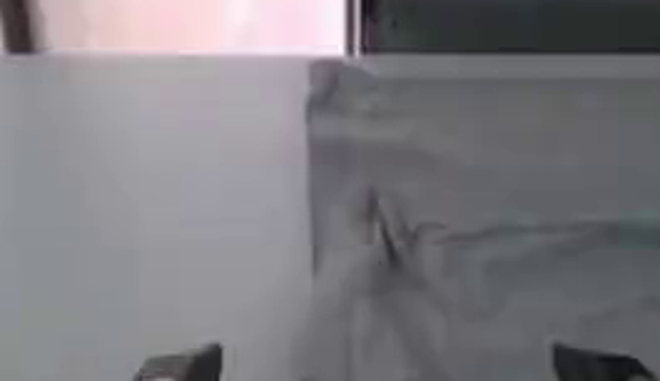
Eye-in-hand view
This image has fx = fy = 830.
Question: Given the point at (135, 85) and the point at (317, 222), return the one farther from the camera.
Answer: The point at (135, 85).

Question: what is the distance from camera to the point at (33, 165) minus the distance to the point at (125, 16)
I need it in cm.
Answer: Around -128.6cm.

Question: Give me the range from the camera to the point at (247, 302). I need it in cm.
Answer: Around 29.7cm.

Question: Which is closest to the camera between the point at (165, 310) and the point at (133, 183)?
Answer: The point at (165, 310).

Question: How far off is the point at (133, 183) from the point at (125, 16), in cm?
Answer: Around 139.0cm.

